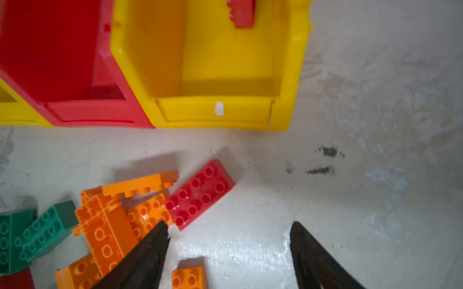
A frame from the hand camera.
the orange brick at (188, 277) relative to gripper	left: 3.6 cm, down: 8.7 cm and forward: 2.2 cm
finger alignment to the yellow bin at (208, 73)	left: 2.0 cm and up: 7.1 cm
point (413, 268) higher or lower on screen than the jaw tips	lower
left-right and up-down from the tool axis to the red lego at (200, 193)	left: 2.5 cm and down: 2.1 cm
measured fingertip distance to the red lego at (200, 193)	6.5 cm
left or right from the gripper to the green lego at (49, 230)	left
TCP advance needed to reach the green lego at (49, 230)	5.9 cm
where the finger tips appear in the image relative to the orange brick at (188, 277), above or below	above
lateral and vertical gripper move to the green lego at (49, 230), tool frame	left: 19.7 cm and down: 7.4 cm
